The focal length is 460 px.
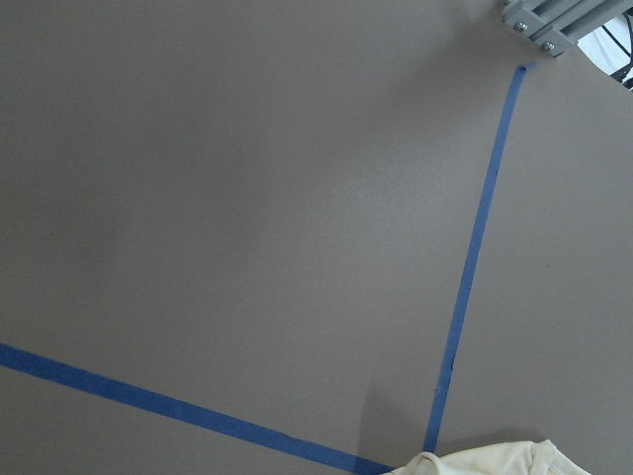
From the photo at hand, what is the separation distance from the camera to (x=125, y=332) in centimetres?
25.0

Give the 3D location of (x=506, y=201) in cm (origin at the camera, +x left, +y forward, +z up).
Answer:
(-15.2, 36.7, 3.1)

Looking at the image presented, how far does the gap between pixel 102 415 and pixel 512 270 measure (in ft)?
0.975

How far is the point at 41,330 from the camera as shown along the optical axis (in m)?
0.236

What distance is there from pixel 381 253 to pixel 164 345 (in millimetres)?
151

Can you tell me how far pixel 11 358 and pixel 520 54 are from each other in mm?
432

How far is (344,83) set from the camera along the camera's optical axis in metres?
0.328

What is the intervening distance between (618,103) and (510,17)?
0.146 m

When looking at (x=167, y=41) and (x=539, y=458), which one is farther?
(x=539, y=458)

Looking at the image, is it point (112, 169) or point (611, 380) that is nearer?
point (112, 169)

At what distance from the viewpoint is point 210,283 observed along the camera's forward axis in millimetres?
271

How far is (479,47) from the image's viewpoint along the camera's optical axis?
38.3 centimetres

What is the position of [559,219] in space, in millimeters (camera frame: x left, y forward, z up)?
(-203, 386, 18)

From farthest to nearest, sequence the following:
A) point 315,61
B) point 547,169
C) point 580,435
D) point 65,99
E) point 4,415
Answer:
point 547,169, point 580,435, point 315,61, point 65,99, point 4,415

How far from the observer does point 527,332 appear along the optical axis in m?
0.353

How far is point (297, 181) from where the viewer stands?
302 mm

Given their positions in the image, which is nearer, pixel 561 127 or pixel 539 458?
pixel 539 458

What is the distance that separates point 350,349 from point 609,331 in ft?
0.794

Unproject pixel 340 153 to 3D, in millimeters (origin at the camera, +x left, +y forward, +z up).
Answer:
(-16, 318, 60)

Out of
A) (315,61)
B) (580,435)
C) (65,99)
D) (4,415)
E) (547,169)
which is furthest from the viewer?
(547,169)

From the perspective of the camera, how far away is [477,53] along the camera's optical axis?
1.249 feet

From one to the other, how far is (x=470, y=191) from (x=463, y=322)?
100 mm

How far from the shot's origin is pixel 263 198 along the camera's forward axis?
0.957 feet
